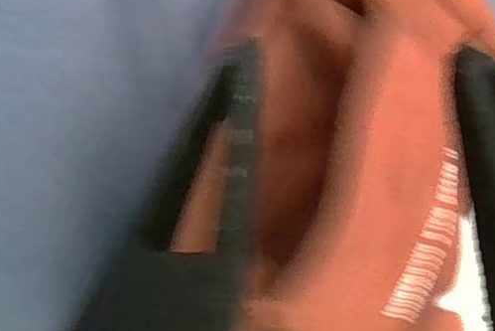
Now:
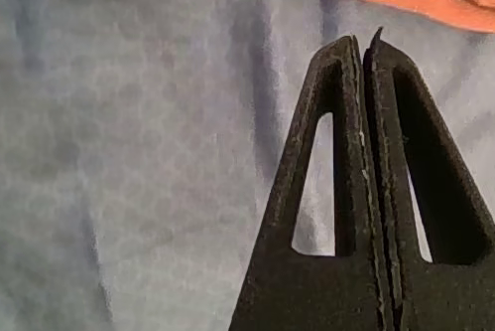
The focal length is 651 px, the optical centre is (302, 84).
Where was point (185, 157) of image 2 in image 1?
out of view
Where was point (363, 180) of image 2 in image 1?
on the gripper
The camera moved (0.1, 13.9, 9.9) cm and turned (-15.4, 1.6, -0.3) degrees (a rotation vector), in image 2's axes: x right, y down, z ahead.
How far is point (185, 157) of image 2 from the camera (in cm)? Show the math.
Same point in image 1: out of view, so can't triangulate
Depth ≈ 19.4 cm
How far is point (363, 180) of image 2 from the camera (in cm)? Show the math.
Same point in image 1: it moves with the camera, so can't triangulate
Depth ≈ 9.5 cm
